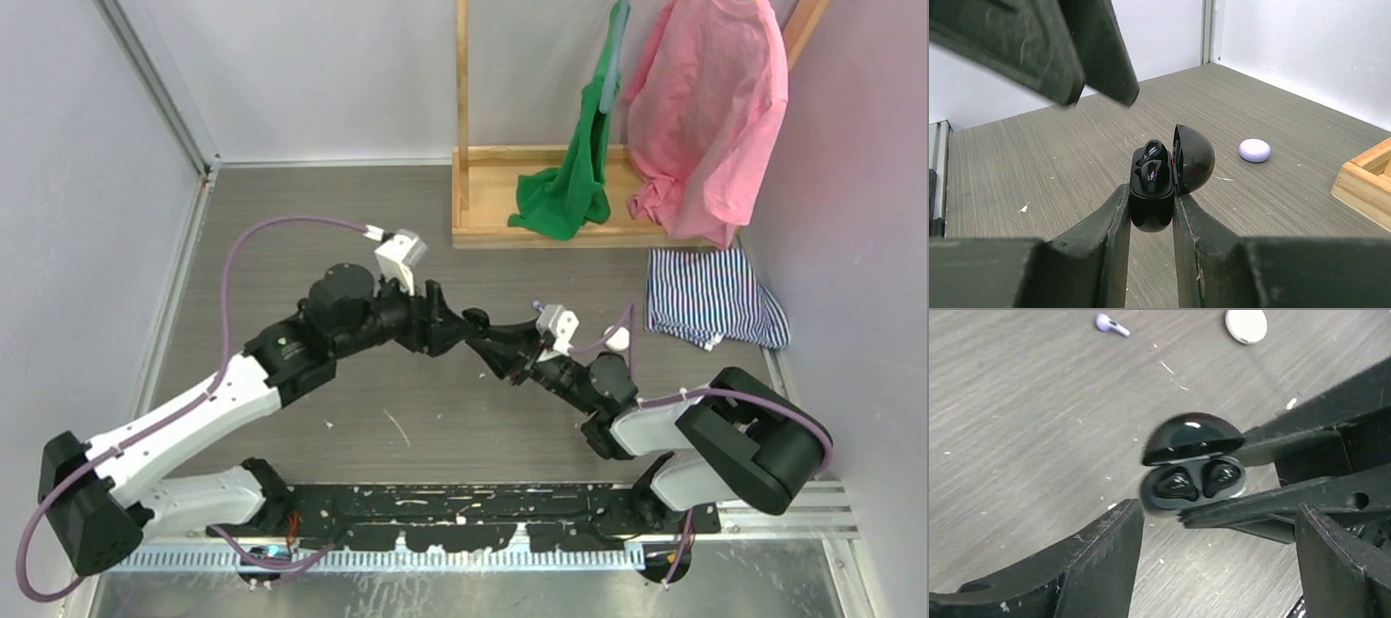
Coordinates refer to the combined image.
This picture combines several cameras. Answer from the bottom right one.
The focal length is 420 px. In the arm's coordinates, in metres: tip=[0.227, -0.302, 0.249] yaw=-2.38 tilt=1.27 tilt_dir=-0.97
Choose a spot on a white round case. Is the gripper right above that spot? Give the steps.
White round case: at (1247, 322)
Spot straight below the gripper: (1091, 567)
Offset right in the picture ≈ 0.134 m
Offset up in the picture ≈ 0.273 m
Picture right, in the arm's axes = (cos(yaw), sin(yaw)) = (cos(-2.38), sin(-2.38)) = (-0.724, -0.690)
Picture up, in the arm's axes = (-sin(yaw), cos(yaw)) = (0.690, -0.724)
Move = offset right × picture right + offset up × picture up = 0.134 × (-0.724, -0.690) + 0.273 × (0.690, -0.724) = (0.091, -0.290) m
New position = tip + move = (0.227, -0.302) + (0.091, -0.290) = (0.318, -0.592) m
Length of the move = √(0.091² + (-0.290)²) = 0.304 m
Lined up (within 0.02 m)? 0.304 ≥ 0.02, so no
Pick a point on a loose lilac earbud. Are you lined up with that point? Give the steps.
Loose lilac earbud: at (1112, 323)
Spot straight below the gripper: (1091, 567)
Offset right in the picture ≈ -0.010 m (measured parallel to the ground, though from here the point appears right of the landing spot)
Offset up in the picture ≈ 0.222 m
Picture right, in the arm's axes = (cos(yaw), sin(yaw)) = (cos(-2.38), sin(-2.38)) = (-0.724, -0.690)
Picture up, in the arm's axes = (-sin(yaw), cos(yaw)) = (0.690, -0.724)
Move = offset right × picture right + offset up × picture up = -0.010 × (-0.724, -0.690) + 0.222 × (0.690, -0.724) = (0.160, -0.154) m
New position = tip + move = (0.227, -0.302) + (0.160, -0.154) = (0.387, -0.456) m
Length of the move = √(0.160² + (-0.154)²) = 0.222 m
Lined up (within 0.02 m)? 0.222 ≥ 0.02, so no
